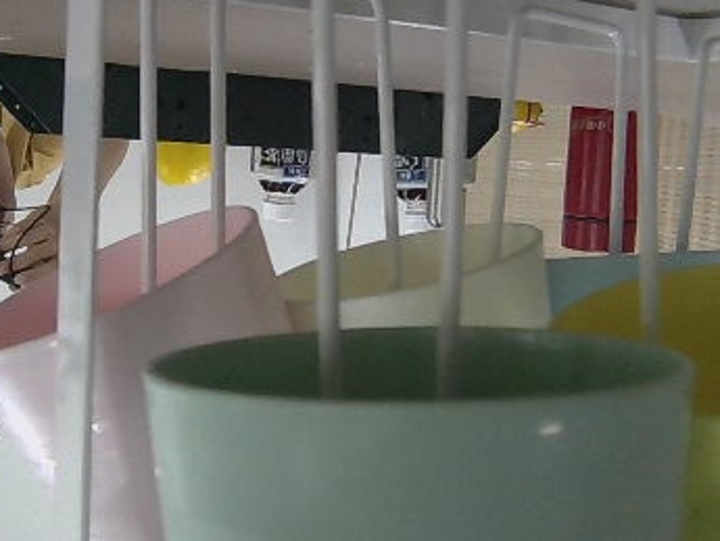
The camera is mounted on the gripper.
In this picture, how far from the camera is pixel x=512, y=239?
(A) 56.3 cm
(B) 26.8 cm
(B)

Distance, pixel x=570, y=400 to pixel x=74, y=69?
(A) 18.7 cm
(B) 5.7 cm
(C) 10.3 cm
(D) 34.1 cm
(C)

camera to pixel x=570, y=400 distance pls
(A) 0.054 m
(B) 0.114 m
(B)

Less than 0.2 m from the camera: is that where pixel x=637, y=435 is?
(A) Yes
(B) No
(A)

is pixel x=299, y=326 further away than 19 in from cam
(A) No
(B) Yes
(A)

